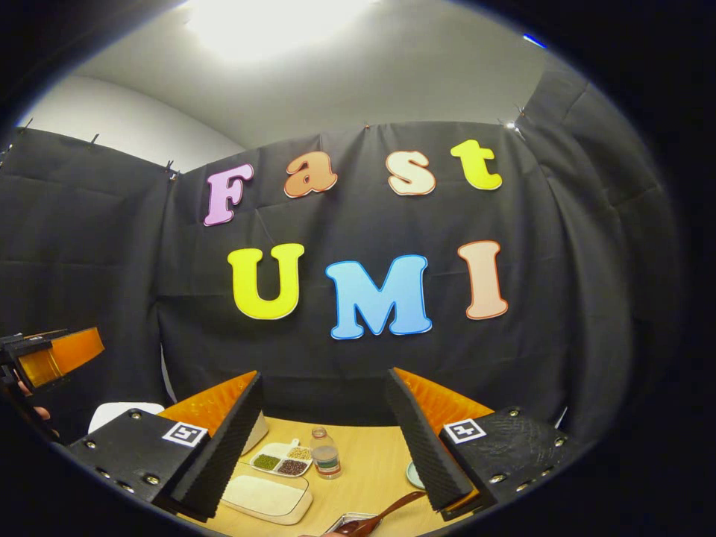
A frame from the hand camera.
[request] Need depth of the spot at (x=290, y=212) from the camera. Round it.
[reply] 89 cm
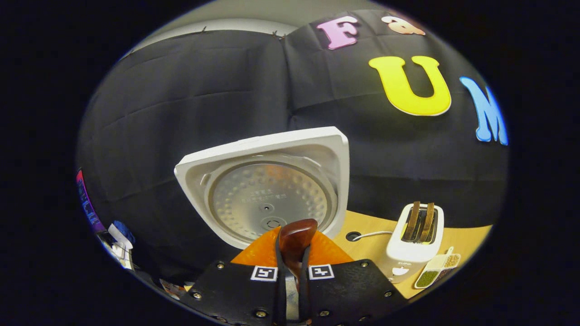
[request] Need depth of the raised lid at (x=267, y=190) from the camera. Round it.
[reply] 19 cm
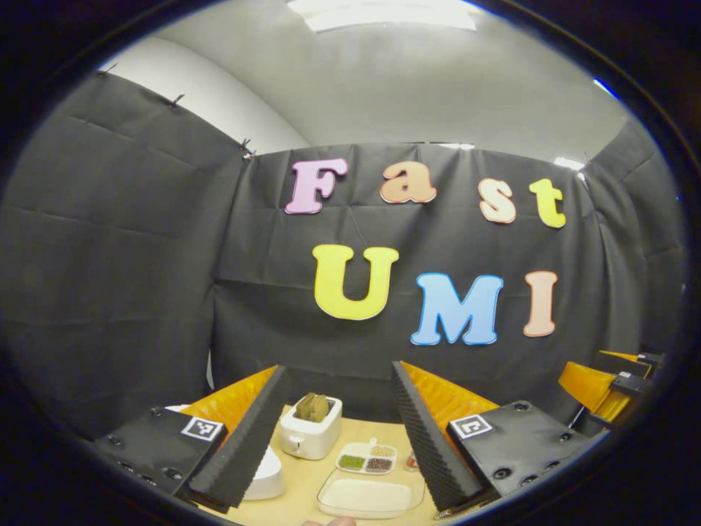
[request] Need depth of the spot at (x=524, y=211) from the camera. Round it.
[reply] 70 cm
